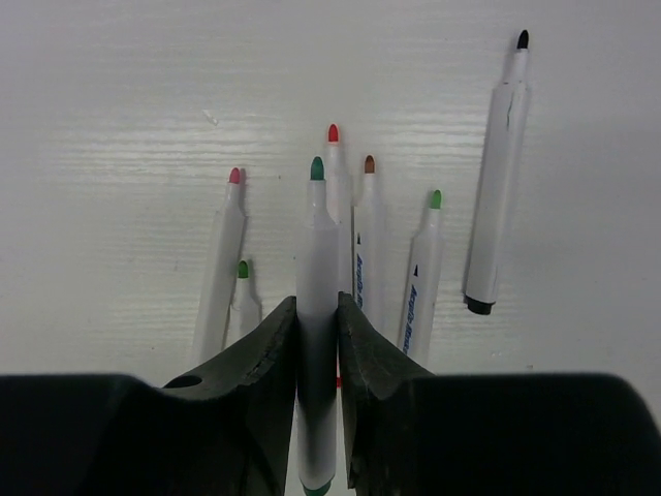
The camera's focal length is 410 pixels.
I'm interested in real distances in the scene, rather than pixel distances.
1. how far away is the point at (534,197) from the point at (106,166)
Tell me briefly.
The distance is about 7.2 inches.
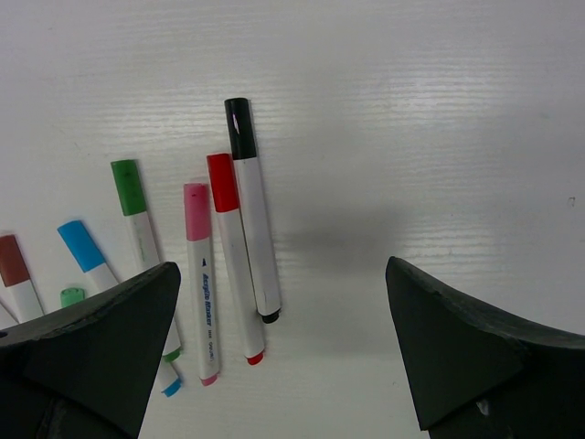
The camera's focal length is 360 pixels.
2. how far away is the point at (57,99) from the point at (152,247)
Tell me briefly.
The distance is about 3.8 inches.
